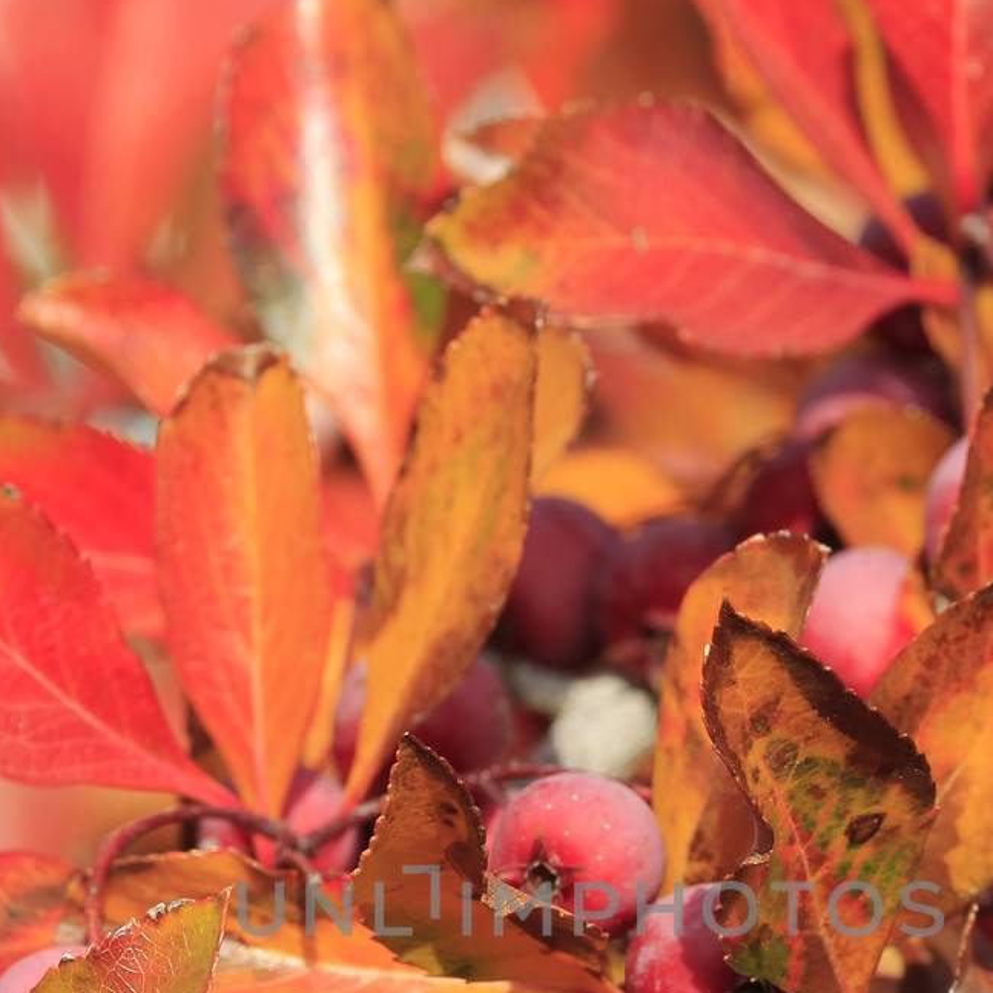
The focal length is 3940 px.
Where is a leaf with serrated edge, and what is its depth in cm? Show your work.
Location: (451, 533)
Endpoints: (362, 789), (510, 318)
Span in the image = √((510 − 362)² + (789 − 318)²) = 494 px
Physical span ≈ 2.9 cm
Distance = focal length × physical span / span in the image = 3940 × 2.9 / 494 = 23.1 cm
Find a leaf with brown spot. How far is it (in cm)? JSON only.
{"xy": [817, 815], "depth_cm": 20.7}
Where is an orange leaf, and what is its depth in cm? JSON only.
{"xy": [338, 207], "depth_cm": 25.9}
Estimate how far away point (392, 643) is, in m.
0.232
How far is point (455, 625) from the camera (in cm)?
22.7
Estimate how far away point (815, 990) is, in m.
0.211
